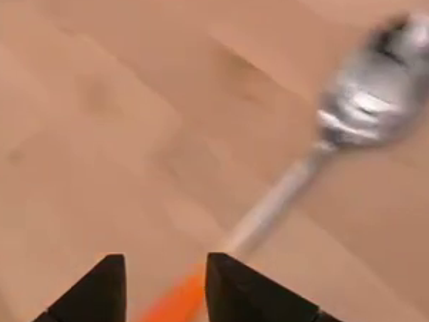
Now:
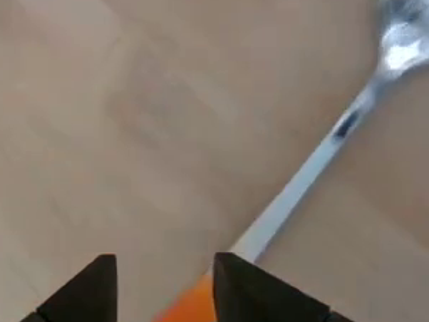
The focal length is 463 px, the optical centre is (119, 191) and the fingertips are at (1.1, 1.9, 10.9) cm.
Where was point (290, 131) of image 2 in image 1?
[267, 179]
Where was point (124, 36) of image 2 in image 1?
[172, 115]
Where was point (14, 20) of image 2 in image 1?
[100, 100]
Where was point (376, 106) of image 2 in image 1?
[323, 165]
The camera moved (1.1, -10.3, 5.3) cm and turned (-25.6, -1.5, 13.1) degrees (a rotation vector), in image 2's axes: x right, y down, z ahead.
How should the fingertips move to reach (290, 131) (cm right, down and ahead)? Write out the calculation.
Same point in image 1: (267, 179)
Lens distortion: small
Without the rotation = (267, 179) rotated by (25.6, 1.5, -13.1) degrees = (269, -88)
Disparity in y = -88 − 131 = -219 px
Pixels from centre = -88 − 191 = -279 px
Depth = (focal length × move down − pixels from centre × move ahead) ÷ disparity = (463 × (-10.3) − (-279) × 5.3) ÷ (-219) = (-4768.9 − (-1478.7)) ÷ (-219) = -3290.2 ÷ (-219) = 15.0 cm
Right of the camera = (x − centre x) × depth ÷ focal length = (290 − 119) × 15.0 ÷ 463 = 5.5 cm
Down from the camera = (y − centre y) × depth ÷ focal length = (131 − 191) × 15.0 ÷ 463 = -1.9 cm
Offset = (right, down, depth) − fingertips = (5.5, -1.9, 15.0) − (1.1, 1.9, 10.9) = (4.4, -3.8, 4.1) cm
Would the fingertips close on that exact spot? no
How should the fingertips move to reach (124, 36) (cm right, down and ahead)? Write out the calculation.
Same point in image 1: (172, 115)
Lens distortion: small
Without the rotation = (172, 115) rotated by (25.6, 1.5, -13.1) degrees = (147, -146)
Disparity in y = -146 − 36 = -182 px
Pixels from centre = -146 − 191 = -337 px
Depth = (focal length × move down − pixels from centre × move ahead) ÷ disparity = (463 × (-10.3) − (-337) × 5.3) ÷ (-182) = (-4768.9 − (-1786.1)) ÷ (-182) = -2982.8 ÷ (-182) = 16.4 cm
Right of the camera = (x − centre x) × depth ÷ focal length = (124 − 119) × 16.4 ÷ 463 = 0.2 cm
Down from the camera = (y − centre y) × depth ÷ focal length = (36 − 191) × 16.4 ÷ 463 = -5.5 cm
Offset = (right, down, depth) − fingertips = (0.2, -5.5, 16.4) − (1.1, 1.9, 10.9) = (-0.9, -7.4, 5.5) cm
Would the fingertips close on that exact spot? no
